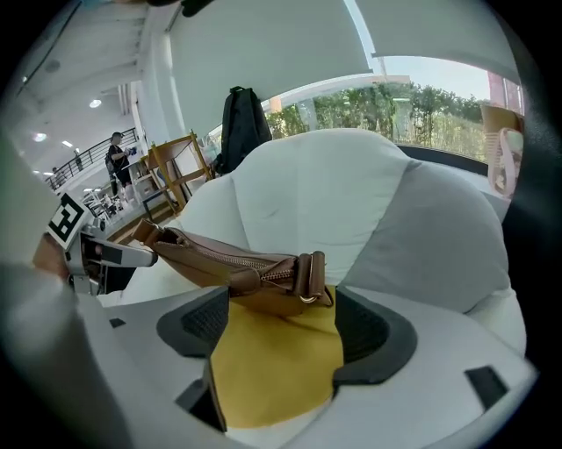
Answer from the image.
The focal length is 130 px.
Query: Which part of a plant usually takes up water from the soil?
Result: The roots
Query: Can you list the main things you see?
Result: Brown bag, padded seat, backpack, wooden chair, window, blinds, hedge, person
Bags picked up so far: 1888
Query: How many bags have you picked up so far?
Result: 1888 bags
Query: Which of these is closer to the viewer: the black backpack at (239, 122) or pixel (310, 134)?
Result: Pixel (310, 134)
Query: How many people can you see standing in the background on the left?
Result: I can see one person standing there.
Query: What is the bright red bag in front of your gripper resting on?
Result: The bag is brown, not red; it's on a white cushioned seat.
